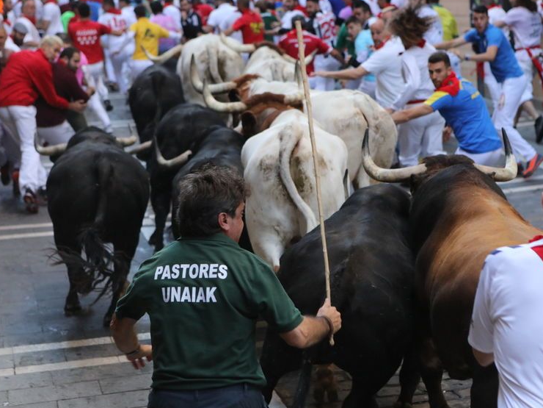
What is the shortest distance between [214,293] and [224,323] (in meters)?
0.12

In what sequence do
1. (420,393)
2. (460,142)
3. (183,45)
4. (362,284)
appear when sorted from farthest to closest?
(183,45), (460,142), (420,393), (362,284)

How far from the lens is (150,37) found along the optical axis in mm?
20857

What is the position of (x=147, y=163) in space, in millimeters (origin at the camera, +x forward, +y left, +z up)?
(11886, 1408, 457)

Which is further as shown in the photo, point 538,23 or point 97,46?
point 97,46

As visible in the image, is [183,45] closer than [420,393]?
No

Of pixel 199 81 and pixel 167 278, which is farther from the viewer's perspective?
pixel 199 81

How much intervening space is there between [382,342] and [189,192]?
6.67 feet

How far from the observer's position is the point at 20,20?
17.3 meters

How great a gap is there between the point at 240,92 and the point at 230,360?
795cm

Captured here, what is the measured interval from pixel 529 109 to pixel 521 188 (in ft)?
12.5

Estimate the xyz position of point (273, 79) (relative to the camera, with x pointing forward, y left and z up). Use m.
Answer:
(12.93, -0.02, 1.54)

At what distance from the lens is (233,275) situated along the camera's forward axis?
3.96 m

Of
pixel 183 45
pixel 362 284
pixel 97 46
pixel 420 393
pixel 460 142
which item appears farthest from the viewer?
pixel 97 46

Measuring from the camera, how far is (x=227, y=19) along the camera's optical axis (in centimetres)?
2147

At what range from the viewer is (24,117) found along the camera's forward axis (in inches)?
529

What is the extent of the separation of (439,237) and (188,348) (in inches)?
93.6

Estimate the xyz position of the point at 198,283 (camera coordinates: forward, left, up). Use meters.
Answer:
(3.97, 0.28, -0.30)

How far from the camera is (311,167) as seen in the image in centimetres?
795

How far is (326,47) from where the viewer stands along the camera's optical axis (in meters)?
15.9

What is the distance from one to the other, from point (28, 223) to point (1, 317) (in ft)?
12.9

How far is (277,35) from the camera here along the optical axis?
1980cm

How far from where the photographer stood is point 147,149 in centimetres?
1099
